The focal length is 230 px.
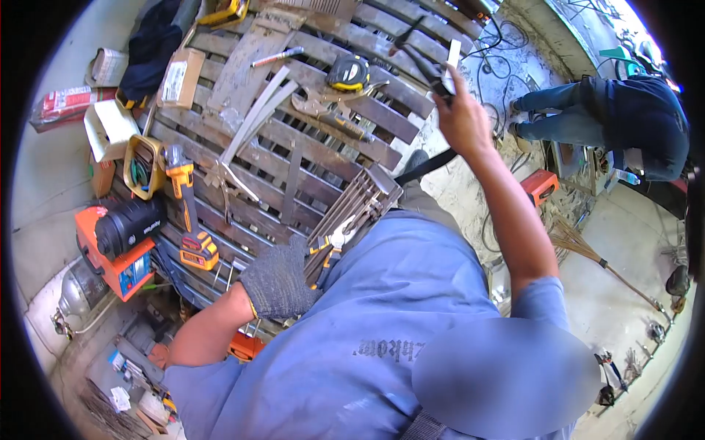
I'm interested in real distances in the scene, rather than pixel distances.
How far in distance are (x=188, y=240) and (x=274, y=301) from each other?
0.441 meters

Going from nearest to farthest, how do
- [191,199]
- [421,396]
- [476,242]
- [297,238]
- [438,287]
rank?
[421,396] → [438,287] → [297,238] → [191,199] → [476,242]

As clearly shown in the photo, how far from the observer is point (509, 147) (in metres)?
1.311

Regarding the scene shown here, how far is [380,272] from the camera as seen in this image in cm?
30.5

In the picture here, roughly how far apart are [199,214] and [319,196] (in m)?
0.389

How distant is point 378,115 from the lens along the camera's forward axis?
18.62 inches

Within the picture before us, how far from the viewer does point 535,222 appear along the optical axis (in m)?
0.280

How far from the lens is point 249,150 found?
0.492 m

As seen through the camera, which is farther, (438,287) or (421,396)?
(438,287)

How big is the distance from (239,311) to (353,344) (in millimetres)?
157

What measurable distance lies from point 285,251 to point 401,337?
0.663 feet

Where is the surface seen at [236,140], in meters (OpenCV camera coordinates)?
(-0.304, -0.211, 0.476)

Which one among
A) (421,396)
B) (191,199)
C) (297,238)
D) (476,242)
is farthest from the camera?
(476,242)

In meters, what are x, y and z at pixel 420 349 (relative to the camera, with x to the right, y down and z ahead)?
(0.068, 0.135, 0.212)

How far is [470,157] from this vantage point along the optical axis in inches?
13.02

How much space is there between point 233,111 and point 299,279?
421mm

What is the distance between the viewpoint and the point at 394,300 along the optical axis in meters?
0.274

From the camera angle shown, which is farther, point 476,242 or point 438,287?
point 476,242

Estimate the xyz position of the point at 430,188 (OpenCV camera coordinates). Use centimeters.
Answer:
(47.3, -24.3, 141.9)

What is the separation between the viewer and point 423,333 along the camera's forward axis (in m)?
0.231

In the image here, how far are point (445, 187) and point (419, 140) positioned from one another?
0.369m

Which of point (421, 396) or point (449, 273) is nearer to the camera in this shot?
point (421, 396)

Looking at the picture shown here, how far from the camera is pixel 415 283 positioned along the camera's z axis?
0.283m
